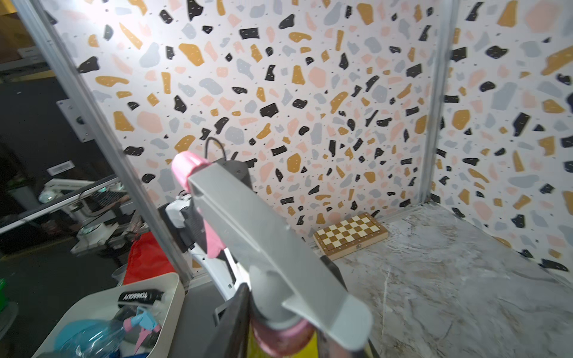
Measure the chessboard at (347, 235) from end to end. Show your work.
Physical size ≈ 24.3 cm
Edge pixels: (319, 247), (379, 223)
Apparent size = √((379 - 319)² + (247 - 223)²) = 65 px
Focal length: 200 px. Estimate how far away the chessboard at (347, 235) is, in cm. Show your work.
Depth = focal length · physical size / apparent size = 200 · 24.3 / 65 = 74.8 cm
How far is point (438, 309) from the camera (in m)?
0.507
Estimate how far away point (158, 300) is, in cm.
64.7
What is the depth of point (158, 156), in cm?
58.5
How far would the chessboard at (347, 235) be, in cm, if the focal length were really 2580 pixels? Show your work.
Depth = focal length · physical size / apparent size = 2580 · 24.3 / 65 = 964.5 cm
